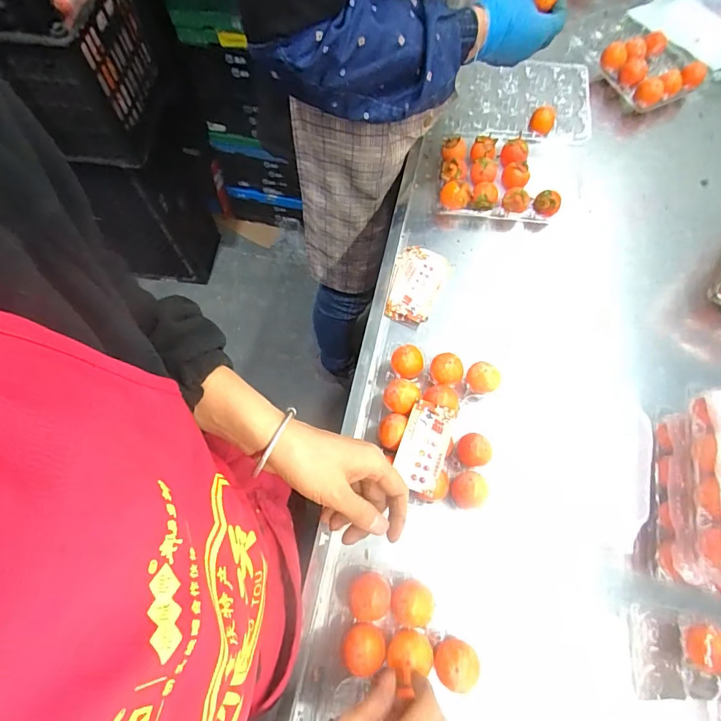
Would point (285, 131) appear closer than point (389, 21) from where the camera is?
No

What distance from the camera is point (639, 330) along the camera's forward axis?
62.0 cm

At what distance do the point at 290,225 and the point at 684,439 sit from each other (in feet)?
4.63

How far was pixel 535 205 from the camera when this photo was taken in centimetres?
64.7

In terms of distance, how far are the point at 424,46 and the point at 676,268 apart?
19.14 inches

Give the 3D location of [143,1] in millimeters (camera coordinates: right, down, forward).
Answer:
(-499, -826, 1000)

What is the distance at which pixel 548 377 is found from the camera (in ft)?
2.20

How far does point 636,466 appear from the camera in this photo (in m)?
0.51

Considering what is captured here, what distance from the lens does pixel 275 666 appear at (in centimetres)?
36.7

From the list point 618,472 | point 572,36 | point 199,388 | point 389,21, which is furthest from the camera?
point 572,36

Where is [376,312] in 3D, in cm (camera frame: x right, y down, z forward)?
(2.2, -6.5, 58.5)

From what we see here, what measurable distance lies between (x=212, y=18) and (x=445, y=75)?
0.81 m

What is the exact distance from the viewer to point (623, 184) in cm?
68.1

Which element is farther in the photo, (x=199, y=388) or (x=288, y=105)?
(x=288, y=105)

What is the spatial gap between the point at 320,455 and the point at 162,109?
52.06 inches

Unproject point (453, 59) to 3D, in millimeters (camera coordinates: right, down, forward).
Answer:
(105, -341, 494)

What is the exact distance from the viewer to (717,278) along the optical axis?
0.59m

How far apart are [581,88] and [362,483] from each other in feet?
2.44

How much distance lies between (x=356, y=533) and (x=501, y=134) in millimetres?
653

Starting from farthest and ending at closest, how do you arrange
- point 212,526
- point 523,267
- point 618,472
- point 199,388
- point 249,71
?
point 249,71
point 523,267
point 618,472
point 199,388
point 212,526

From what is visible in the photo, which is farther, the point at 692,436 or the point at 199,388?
the point at 692,436

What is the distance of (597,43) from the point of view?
2.740ft

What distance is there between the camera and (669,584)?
47.1 cm
